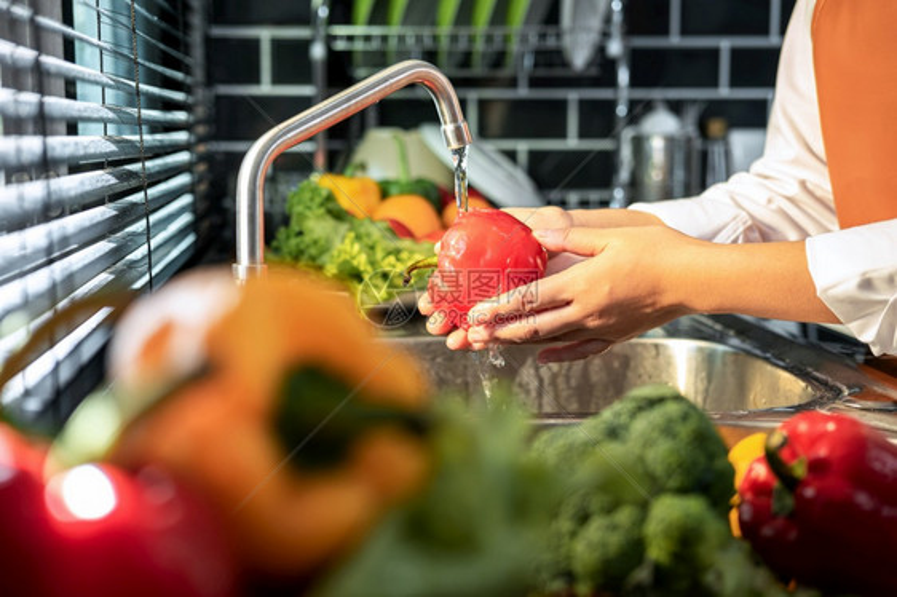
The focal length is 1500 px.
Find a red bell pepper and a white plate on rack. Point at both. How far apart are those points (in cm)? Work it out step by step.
Red bell pepper: pixel (482, 262), depth: about 98.2 cm
White plate on rack: pixel (489, 171), depth: about 169.3 cm
Difference in the image plane: about 12.2 cm
Depth difference = 169.3 - 98.2 = 71.1 cm
Straight-line distance = sqrt(difference in the image plane^2 + depth difference^2) = sqrt(12.2^2 + 71.1^2) = 72.1 cm
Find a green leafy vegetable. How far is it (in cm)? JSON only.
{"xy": [345, 245], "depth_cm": 132.8}
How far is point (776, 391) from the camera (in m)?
1.151
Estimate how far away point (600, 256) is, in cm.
97.3
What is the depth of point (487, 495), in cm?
52.3
